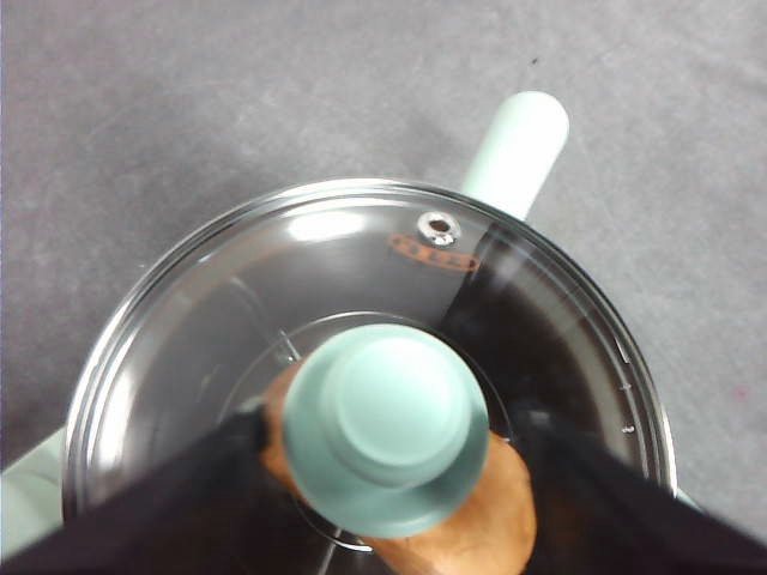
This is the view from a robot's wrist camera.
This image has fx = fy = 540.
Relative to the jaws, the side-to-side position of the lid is 0.8 cm left.
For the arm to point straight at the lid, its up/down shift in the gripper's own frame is 1.8 cm up.
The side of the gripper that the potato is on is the right.
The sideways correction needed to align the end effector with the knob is 0.3 cm left.
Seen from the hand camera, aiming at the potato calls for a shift down.
